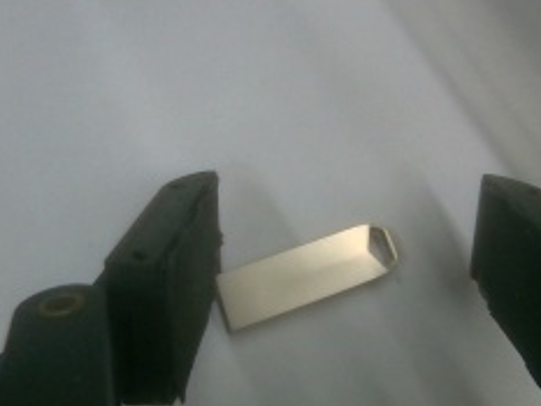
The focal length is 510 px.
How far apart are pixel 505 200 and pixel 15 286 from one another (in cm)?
9.6

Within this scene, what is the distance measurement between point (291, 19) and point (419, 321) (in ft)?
0.256

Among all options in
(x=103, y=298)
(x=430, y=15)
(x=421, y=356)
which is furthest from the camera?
(x=430, y=15)

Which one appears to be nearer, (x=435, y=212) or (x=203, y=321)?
(x=203, y=321)

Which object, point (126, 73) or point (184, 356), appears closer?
point (184, 356)

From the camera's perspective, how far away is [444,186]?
0.374 feet

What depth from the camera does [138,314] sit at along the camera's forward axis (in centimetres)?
6.7

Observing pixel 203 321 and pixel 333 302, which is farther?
pixel 333 302

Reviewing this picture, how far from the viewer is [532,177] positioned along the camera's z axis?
0.115 metres

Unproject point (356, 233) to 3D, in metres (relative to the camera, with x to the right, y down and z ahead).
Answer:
(0.019, 0.007, 0.110)

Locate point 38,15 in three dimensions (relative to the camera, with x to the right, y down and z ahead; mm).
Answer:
(-56, -46, 123)

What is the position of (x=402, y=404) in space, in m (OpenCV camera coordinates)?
(0.027, 0.040, 0.102)

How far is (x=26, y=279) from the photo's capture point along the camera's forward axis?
10.8 cm

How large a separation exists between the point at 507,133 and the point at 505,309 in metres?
0.054

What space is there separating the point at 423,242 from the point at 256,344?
0.138ft

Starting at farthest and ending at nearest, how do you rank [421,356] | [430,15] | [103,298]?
[430,15] > [421,356] > [103,298]

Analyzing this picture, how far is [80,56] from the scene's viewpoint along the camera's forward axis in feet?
0.396

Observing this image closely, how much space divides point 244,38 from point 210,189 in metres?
0.052

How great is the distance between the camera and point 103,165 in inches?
4.50

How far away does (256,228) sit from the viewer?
0.365ft

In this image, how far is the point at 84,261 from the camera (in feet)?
0.358

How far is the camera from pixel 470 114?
0.390ft

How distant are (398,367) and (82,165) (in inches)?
3.16
